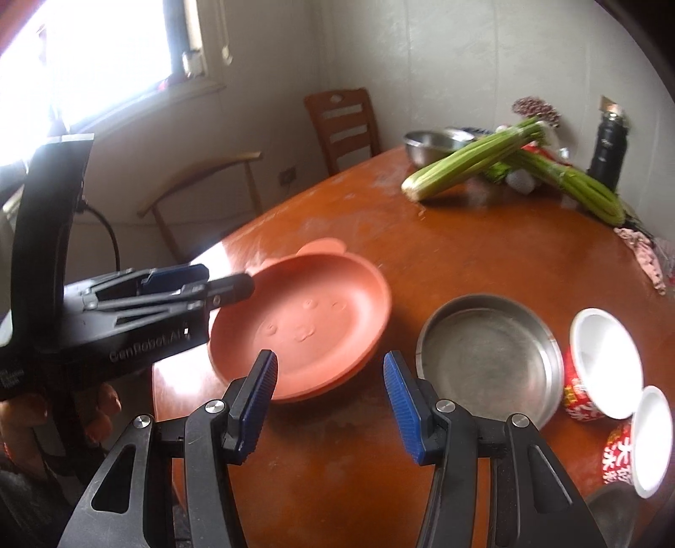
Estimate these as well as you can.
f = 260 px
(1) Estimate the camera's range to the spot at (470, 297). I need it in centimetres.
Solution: I'd estimate 21.6 centimetres.
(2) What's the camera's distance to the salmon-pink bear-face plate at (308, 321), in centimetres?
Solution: The salmon-pink bear-face plate at (308, 321) sits about 23.1 centimetres away.
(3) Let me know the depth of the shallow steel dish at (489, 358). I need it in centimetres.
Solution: I'd estimate 19.3 centimetres.
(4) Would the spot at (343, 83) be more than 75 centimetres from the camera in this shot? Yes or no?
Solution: yes
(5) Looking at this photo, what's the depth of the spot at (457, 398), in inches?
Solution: It's roughly 6.9 inches from the lens.
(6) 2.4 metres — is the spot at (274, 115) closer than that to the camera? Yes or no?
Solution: yes
